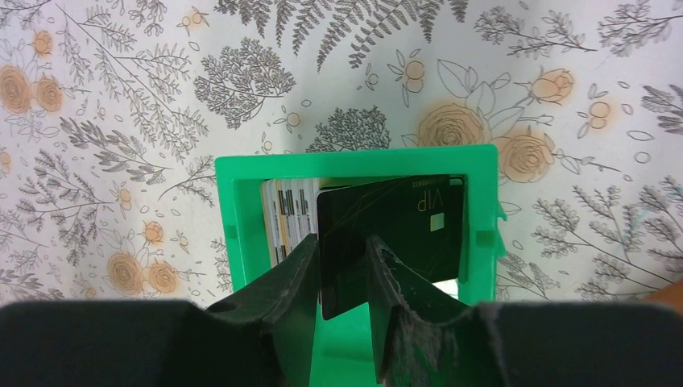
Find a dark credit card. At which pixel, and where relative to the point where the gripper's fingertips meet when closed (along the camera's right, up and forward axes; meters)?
(395, 218), offset (0.023, 0.009, 0.006)

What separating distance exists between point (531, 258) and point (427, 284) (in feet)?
0.467

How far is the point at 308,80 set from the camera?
0.219 metres

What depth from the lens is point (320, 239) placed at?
13.7cm

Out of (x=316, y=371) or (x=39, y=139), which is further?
(x=39, y=139)

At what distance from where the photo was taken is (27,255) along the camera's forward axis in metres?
0.335

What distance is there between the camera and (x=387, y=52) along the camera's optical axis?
0.662 feet

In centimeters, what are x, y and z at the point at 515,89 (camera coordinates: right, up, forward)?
(9.2, 5.9, 18.7)

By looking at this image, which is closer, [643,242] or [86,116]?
[643,242]

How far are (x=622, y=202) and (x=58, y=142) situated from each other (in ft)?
1.342

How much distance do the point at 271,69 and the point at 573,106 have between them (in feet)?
0.578

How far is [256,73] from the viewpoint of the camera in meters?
0.228

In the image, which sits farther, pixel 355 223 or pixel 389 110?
pixel 389 110

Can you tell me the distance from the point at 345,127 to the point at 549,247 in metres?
0.139

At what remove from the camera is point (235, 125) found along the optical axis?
0.240 m

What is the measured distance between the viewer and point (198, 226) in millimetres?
268

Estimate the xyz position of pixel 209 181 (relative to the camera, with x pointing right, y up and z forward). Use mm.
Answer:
(-99, 12, 256)

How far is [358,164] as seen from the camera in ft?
0.464
